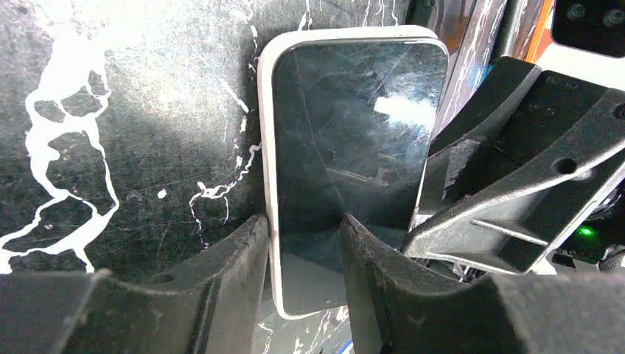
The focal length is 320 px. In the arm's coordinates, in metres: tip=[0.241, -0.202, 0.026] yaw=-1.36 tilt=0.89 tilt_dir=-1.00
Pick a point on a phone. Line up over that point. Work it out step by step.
Phone: at (350, 80)
Going straight down, the gripper lands at: (301, 218)
Error right in the image ≈ 0.014 m
Error up in the image ≈ 0.062 m
Image right, in the arm's axes = (cos(yaw), sin(yaw)) = (cos(-1.36), sin(-1.36)) = (0.209, -0.978)
Image up, in the arm's axes = (-sin(yaw), cos(yaw)) = (0.978, 0.209)
Move = error right · image right + error up · image up = 0.014 · (0.209, -0.978) + 0.062 · (0.978, 0.209) = (0.064, -0.001) m
New position = tip + move = (0.241, -0.202) + (0.064, -0.001) = (0.305, -0.203) m
Distance to move = √(0.064² + (-0.001)²) = 0.064 m
Already lined up (within 0.02 m)? 0.064 ≥ 0.02, so no
